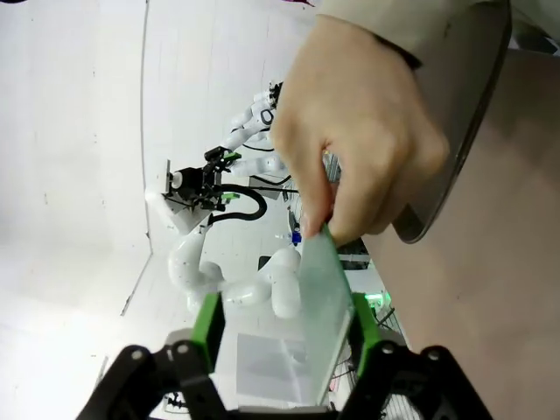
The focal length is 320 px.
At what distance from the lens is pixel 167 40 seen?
2530 mm

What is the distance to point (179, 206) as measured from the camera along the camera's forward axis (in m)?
0.747

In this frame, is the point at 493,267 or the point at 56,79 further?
the point at 56,79

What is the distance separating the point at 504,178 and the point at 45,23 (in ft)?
12.943

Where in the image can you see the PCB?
(319, 298)

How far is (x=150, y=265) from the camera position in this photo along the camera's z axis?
12.313 ft

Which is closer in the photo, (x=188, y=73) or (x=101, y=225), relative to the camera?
(x=188, y=73)

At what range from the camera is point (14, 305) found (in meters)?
2.694

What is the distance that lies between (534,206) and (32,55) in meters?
4.126

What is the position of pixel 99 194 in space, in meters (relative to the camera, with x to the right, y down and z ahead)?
(-2.177, -0.279, 3.359)

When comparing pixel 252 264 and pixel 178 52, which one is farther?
pixel 252 264

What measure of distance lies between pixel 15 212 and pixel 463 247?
506.8 cm

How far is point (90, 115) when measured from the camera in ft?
9.321

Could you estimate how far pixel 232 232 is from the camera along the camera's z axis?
3.634m

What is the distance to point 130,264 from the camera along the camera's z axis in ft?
12.134

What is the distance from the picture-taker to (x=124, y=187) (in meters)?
3.341

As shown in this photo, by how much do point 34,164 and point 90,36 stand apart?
1.782 meters

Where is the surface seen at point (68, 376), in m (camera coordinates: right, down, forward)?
(-2.063, 1.559, 2.287)
